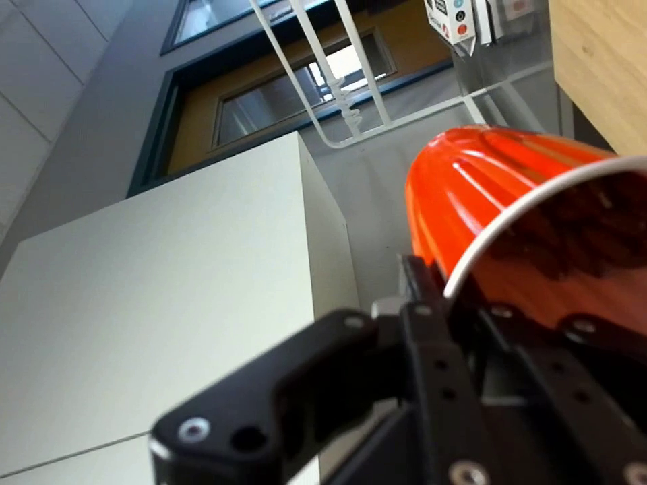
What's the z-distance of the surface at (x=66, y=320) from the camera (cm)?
approximately 93.9 centimeters
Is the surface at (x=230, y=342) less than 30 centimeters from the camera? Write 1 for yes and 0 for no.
0
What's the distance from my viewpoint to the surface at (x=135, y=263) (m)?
approximately 0.982 meters
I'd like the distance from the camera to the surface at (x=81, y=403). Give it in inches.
approximately 31.5 inches
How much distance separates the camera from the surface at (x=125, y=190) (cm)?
approximately 182.4 centimeters
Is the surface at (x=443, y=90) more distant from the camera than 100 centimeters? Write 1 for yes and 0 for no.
1
